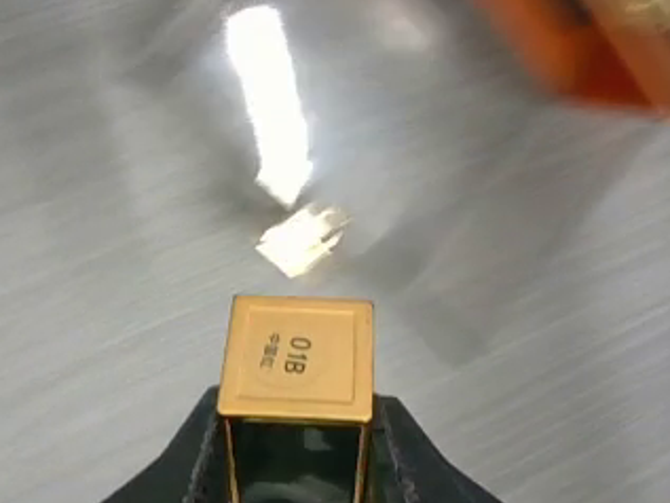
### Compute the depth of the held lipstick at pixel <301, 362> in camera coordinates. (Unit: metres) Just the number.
0.128

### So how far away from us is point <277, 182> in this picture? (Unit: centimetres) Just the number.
34.2

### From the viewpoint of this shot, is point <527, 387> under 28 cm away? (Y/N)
N

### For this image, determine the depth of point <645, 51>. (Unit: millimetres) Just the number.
318

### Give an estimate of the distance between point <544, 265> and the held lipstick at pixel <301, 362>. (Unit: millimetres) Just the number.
307

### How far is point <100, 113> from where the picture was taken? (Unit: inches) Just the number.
12.0

